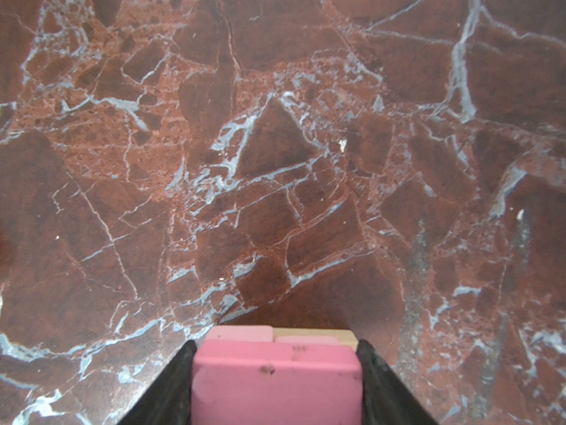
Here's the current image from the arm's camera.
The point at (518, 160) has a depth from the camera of 13.8 centimetres.
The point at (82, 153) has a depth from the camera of 13.2 centimetres.
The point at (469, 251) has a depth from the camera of 13.5 centimetres.
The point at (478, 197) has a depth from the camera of 13.6 centimetres.
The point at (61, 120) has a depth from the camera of 13.2 centimetres.
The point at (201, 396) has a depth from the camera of 8.3 centimetres.
